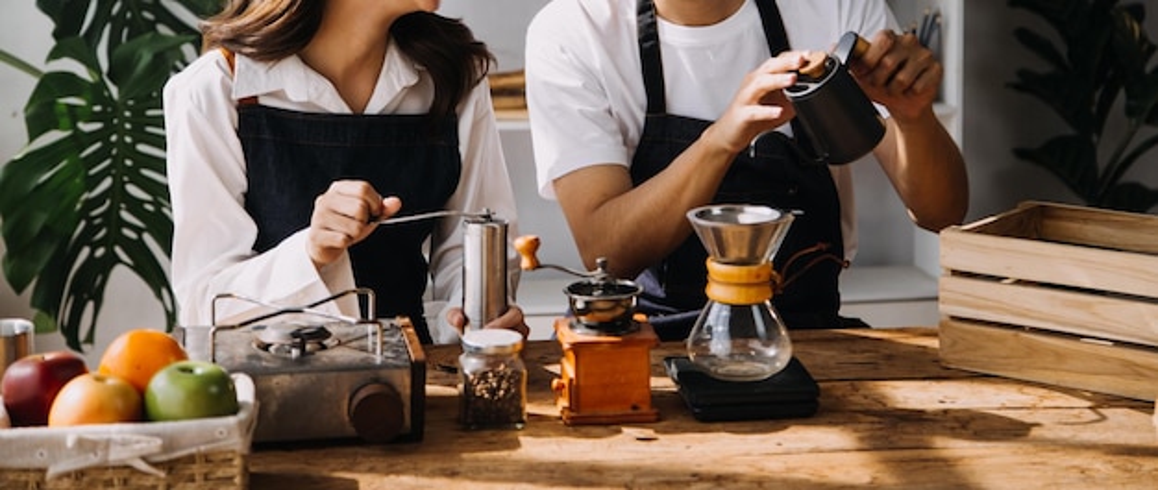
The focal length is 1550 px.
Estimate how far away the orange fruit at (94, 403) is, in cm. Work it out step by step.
Edges: (50, 406), (142, 399)
Actual span ≈ 9.4 cm
Span in the image = sqrt((142 - 50)^2 + (406 - 399)^2) = 92 px
Depth = focal length * actual span / span in the image = 1550 * 9.4 / 92 = 158.4 cm
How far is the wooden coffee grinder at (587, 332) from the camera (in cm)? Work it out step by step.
Edges: (534, 235), (587, 425)
Actual span ≈ 24.2 cm
Span in the image = sqrt((587 - 534)^2 + (425 - 235)^2) = 197 px
Depth = focal length * actual span / span in the image = 1550 * 24.2 / 197 = 190.4 cm
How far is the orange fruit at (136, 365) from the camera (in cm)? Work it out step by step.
Edges: (107, 375), (164, 332)
Actual span ≈ 7.9 cm
Span in the image = sqrt((164 - 107)^2 + (375 - 332)^2) = 71 px
Depth = focal length * actual span / span in the image = 1550 * 7.9 / 71 = 172.5 cm
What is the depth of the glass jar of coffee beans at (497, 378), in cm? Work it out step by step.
Edges: (492, 328), (492, 428)
Actual span ≈ 12.1 cm
Span in the image = 428 - 328 = 100 px
Depth = focal length * actual span / span in the image = 1550 * 12.1 / 100 = 187.6 cm
